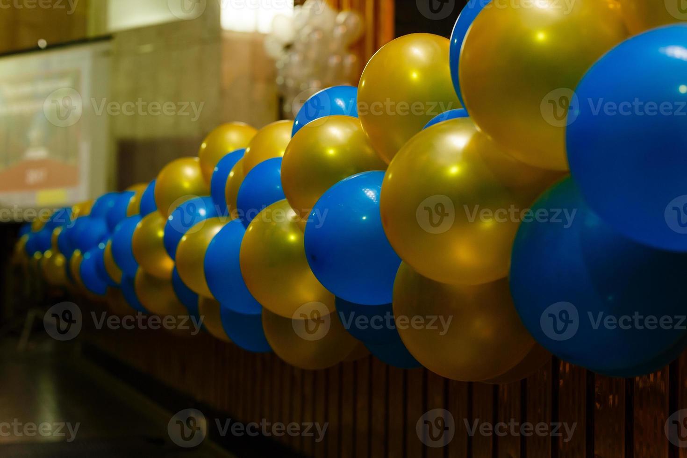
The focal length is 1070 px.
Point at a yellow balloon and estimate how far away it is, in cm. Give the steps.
Pixel: (457, 203)
Edges: (439, 280), (473, 124)
Size in pixels = √((473 − 439)² + (280 − 124)²) = 160 px
True size ≈ 25.4 cm
Distance = focal length × true size / size in pixels = 1070 × 25.4 / 160 = 169.9 cm
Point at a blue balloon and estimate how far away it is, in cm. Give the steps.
Pixel: (352, 241)
Edges: (343, 180), (360, 304)
Size in pixels = √((360 − 343)² + (304 − 180)²) = 125 px
True size ≈ 23.6 cm
Distance = focal length × true size / size in pixels = 1070 × 23.6 / 125 = 202.0 cm
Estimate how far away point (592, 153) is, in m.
1.44
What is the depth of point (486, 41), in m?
1.60
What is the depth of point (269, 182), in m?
2.49
